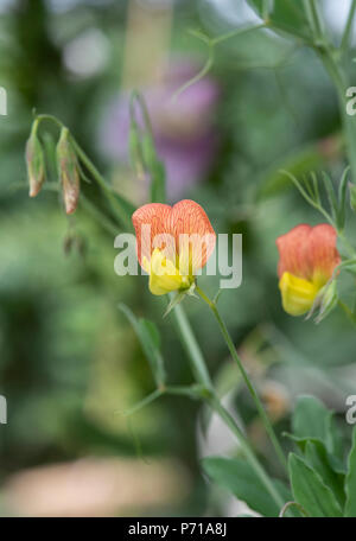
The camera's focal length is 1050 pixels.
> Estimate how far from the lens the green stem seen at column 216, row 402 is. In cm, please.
24.4 cm
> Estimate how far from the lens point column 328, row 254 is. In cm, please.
23.2 cm
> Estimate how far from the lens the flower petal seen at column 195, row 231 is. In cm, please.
21.5 cm
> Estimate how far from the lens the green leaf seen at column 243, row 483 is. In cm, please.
24.7 cm
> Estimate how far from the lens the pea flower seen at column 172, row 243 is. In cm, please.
21.7 cm
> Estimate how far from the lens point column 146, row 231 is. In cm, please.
21.6 cm
